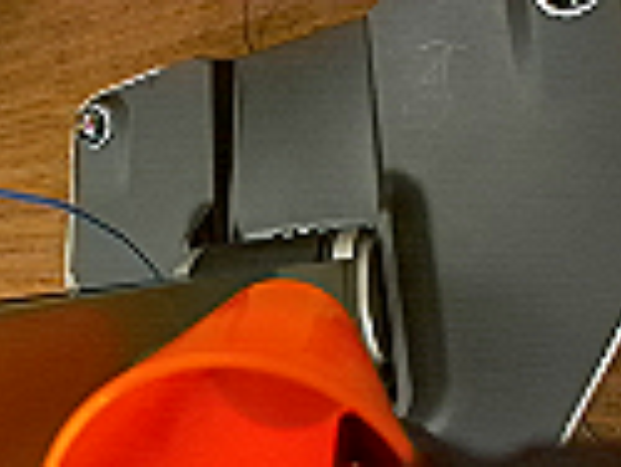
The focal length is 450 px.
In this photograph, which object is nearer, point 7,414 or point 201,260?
point 7,414

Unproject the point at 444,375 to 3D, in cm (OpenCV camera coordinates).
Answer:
(10.9, 11.6, 36.6)

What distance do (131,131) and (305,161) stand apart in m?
0.233

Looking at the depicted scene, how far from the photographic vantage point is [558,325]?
1.133 ft

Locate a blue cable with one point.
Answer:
(2,196)

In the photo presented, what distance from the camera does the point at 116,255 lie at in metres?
0.548

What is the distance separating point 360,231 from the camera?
36.1cm

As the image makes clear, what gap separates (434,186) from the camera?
0.397 m

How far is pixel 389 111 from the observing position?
42.7cm

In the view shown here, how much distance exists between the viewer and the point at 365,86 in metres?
0.483

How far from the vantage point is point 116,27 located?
0.846 metres

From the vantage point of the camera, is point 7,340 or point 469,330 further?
point 469,330

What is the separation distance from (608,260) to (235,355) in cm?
33.6

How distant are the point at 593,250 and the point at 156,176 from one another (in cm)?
45.3

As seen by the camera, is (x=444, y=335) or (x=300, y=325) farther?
(x=444, y=335)

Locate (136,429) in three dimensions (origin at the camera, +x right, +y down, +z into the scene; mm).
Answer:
(-50, 57, 131)

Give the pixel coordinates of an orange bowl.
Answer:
[235,380]

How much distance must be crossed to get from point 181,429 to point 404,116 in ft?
1.137

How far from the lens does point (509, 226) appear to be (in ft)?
1.216
